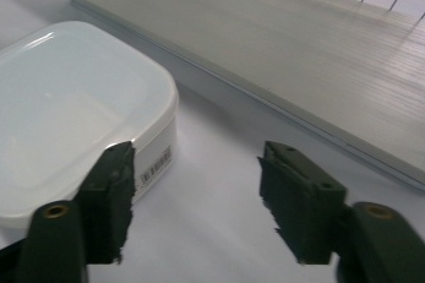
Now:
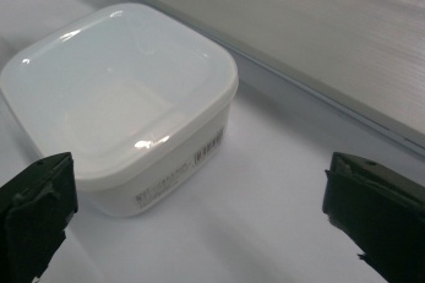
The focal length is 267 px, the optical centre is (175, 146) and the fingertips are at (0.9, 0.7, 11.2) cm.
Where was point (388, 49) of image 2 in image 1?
[331, 56]
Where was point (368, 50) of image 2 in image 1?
[312, 58]
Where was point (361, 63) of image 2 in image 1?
[306, 70]
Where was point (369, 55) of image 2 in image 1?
[313, 63]
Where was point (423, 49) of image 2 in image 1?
[362, 55]
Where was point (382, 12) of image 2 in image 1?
[326, 20]
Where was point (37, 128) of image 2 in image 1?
out of view
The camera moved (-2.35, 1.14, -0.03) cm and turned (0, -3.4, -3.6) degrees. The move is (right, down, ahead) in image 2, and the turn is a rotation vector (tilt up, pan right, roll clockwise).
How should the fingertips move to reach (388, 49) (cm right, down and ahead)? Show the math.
In image 1: (331, 56)
Lens distortion: small
With the camera's turn undone = (331, 56) rotated by (0, 3.4, 3.6) degrees = (359, 63)
Parallax in x = 359 − 388 = -29 px
Pixels from centre = 359 − 175 = 184 px
Depth = (focal length × move right − pixels from centre × move ahead) ÷ parallax = (267 × (-2.35) − 184 × (-0.03)) ÷ (-29) = (-627.45 − (-5.52)) ÷ (-29) = -621.93 ÷ (-29) = 21.4 cm
Right of the camera ≈ 17.2 cm
Down from the camera ≈ -7.9 cm
From the fingertips = (right, down, depth) − fingertips = (17.2, -7.9, 21.4) − (0.9, 0.7, 11.2) = (16.3, -8.6, 10.2) cm
Between the fingers? no
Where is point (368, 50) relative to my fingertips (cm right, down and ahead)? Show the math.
In image 1: (312, 58)
Lens distortion: small
With the camera's turn undone = (312, 58) rotated by (0, 3.4, 3.6) degrees = (338, 65)
Parallax in x = 338 − 368 = -30 px
Pixels from centre = 338 − 175 = 163 px
Depth = (focal length × move right − pixels from centre × move ahead) ÷ parallax = (267 × (-2.35) − 163 × (-0.03)) ÷ (-30) = (-627.45 − (-4.89)) ÷ (-30) = -622.56 ÷ (-30) = 20.8 cm
Right of the camera = (x − centre x) × depth ÷ focal length = (368 − 175) × 20.8 ÷ 267 = 15.0 cm
Down from the camera = (y − centre y) × depth ÷ focal length = (50 − 146) × 20.8 ÷ 267 = -7.5 cm
From the fingertips = (right, down, depth) − fingertips = (15.0, -7.5, 20.8) − (0.9, 0.7, 11.2) = (14.1, -8.2, 9.6) cm
Between the fingers? no
